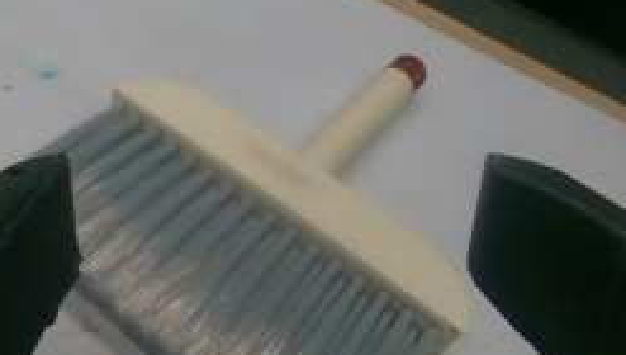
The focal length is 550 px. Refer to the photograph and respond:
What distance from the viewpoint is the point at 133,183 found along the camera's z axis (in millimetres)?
198

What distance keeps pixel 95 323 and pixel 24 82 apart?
12.5 cm

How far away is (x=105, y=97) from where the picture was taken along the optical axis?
0.243m

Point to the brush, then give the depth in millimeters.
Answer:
(264, 247), 200 millimeters

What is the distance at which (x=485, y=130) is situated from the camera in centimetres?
34.9

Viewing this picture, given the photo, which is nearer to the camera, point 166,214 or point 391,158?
point 166,214

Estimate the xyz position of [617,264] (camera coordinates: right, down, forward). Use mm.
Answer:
(38, 11, 76)

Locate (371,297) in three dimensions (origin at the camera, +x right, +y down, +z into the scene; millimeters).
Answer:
(20, 43, 204)

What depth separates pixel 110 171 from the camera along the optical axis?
0.200 metres

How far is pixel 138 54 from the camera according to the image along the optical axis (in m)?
0.276

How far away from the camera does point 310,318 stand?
0.186 metres

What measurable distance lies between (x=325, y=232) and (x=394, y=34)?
239 millimetres

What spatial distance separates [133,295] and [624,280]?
13.5 centimetres

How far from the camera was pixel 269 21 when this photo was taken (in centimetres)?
35.4

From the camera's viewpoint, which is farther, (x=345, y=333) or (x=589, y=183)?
(x=589, y=183)

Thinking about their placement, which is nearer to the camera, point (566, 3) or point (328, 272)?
point (328, 272)

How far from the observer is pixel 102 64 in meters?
0.259

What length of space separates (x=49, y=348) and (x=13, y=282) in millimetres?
100
